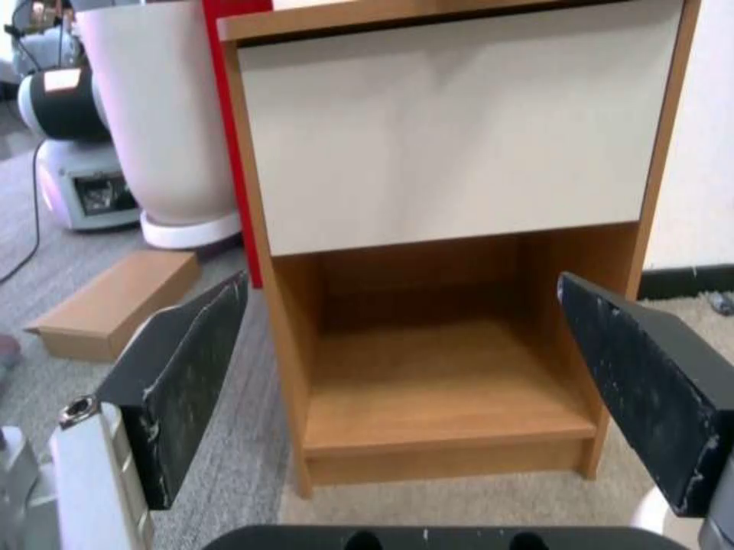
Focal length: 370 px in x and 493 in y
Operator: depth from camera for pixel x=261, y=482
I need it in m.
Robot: 0.53 m.
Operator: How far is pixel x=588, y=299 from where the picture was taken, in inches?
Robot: It's 4 in away.
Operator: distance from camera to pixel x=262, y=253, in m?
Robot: Maybe 0.37 m.
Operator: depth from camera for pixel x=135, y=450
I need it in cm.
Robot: About 8 cm from the camera.
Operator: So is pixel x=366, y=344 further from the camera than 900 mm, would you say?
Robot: no
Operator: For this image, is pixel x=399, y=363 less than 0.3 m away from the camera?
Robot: no
